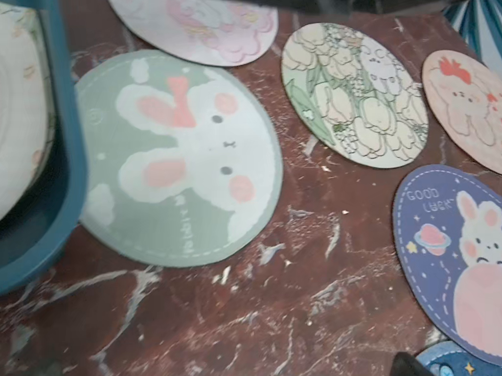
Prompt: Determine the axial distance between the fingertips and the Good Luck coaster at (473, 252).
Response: That'd be 0.190 meters.

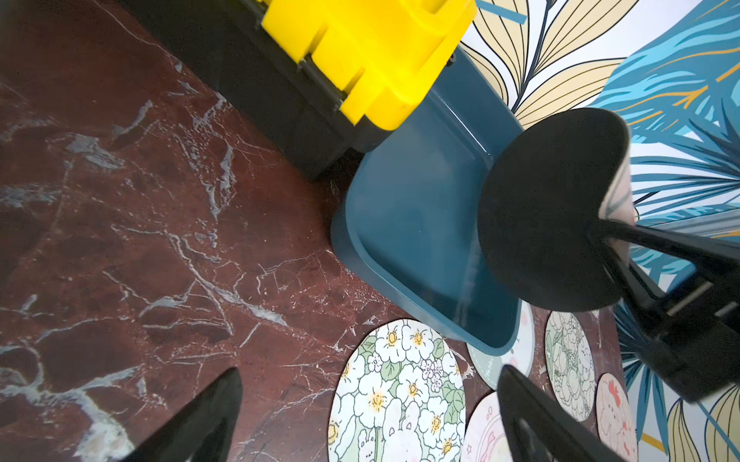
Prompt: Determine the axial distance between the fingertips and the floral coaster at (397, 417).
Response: That'd be 0.094 meters.

